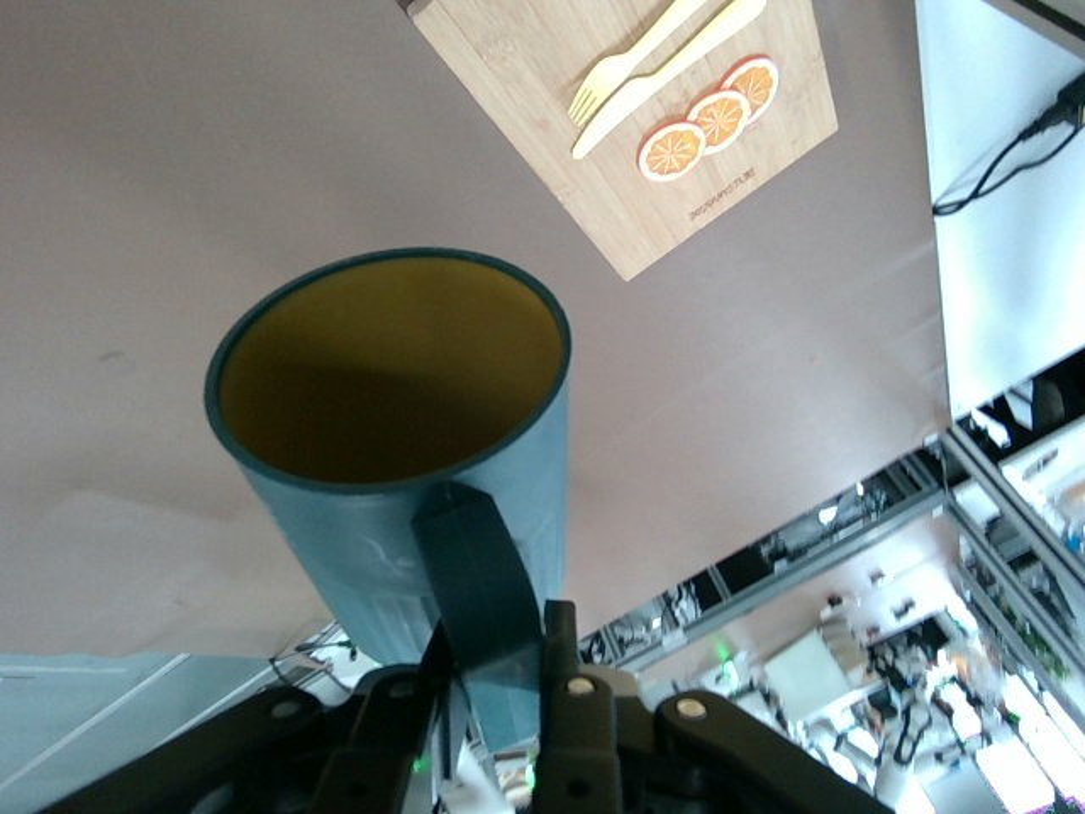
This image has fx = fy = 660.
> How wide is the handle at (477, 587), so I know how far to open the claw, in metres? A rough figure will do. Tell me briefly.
In reality, the handle at (477, 587) is 0.02 metres wide.
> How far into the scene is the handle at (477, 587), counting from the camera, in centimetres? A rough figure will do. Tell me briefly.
The handle at (477, 587) sits 12 centimetres from the camera.
